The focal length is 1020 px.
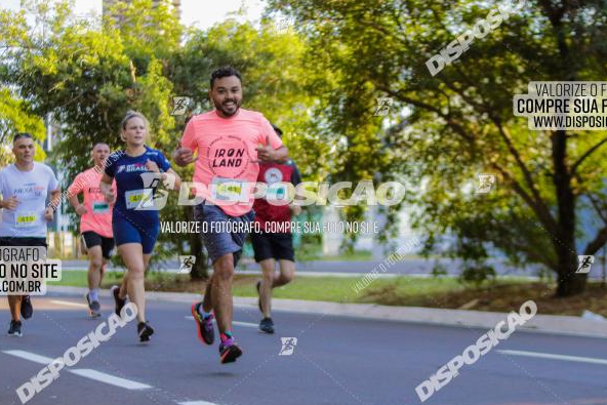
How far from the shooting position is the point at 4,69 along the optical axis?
2342 centimetres

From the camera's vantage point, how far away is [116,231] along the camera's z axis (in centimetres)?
942

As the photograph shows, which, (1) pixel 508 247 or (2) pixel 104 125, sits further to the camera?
(2) pixel 104 125

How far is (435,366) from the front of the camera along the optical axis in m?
8.14

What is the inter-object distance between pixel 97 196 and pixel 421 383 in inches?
288

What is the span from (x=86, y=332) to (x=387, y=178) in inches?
250

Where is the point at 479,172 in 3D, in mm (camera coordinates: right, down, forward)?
(2631, -445, 15407)

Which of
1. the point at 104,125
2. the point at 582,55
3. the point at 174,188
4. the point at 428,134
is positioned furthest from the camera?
the point at 104,125

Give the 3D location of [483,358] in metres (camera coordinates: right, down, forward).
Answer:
(1.53, 1.33, 8.75)

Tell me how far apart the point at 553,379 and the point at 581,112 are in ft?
22.3

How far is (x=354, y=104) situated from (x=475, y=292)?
3.47m

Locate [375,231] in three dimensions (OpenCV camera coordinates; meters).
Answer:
(1.12, 0.45, 15.95)

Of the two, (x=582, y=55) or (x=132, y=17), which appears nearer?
(x=582, y=55)

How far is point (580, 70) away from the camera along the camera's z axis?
1308 cm

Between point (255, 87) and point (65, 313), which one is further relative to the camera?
point (255, 87)

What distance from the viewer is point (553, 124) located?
1383 centimetres

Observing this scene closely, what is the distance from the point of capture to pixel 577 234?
49.5 feet

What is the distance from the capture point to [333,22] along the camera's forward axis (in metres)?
15.5

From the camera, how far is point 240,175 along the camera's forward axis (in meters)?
7.65

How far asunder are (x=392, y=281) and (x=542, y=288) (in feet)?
14.4

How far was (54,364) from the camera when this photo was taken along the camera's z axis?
317 inches

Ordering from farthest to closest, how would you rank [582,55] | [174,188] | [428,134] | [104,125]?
[104,125]
[428,134]
[582,55]
[174,188]

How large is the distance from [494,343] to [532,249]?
16.7 ft
